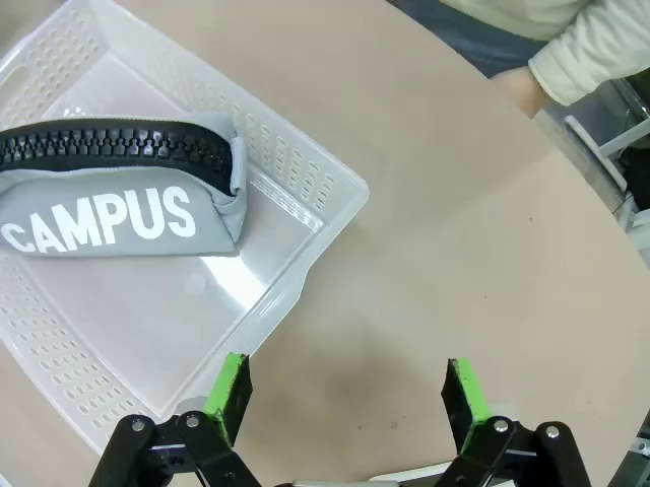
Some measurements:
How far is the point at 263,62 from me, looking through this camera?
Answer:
The depth is 281 mm.
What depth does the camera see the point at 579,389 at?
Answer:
It's about 232 mm away.
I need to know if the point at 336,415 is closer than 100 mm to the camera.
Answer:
No.
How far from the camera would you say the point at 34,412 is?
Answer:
Its depth is about 241 mm.
